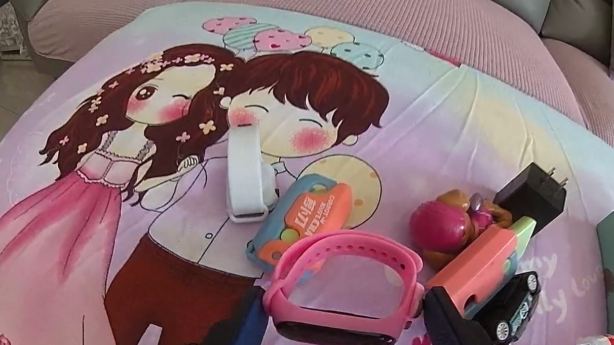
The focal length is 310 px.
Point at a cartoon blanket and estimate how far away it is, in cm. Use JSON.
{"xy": [92, 240], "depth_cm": 15.7}
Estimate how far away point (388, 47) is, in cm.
32.8
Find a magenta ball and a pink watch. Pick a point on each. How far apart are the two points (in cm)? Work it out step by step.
Magenta ball: at (436, 224), depth: about 17.7 cm
Pink watch: at (295, 322), depth: about 10.8 cm
Gap in the image plane: about 8.0 cm
Depth gap = 17.7 - 10.8 = 6.9 cm
Distance = sqrt(gap in the image plane^2 + depth gap^2) = sqrt(8.0^2 + 6.9^2) = 10.6 cm
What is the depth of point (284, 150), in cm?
22.4
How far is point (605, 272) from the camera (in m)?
0.208
